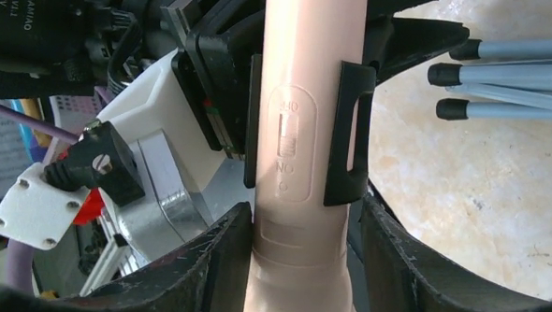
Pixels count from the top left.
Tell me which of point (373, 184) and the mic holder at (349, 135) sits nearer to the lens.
The mic holder at (349, 135).

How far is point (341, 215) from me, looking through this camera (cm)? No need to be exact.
About 13 cm.

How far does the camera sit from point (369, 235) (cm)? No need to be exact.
About 12 cm.

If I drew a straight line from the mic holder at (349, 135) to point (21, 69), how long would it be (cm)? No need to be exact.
About 15 cm.

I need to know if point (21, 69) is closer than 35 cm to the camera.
Yes.

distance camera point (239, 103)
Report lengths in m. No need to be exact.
About 0.16 m.

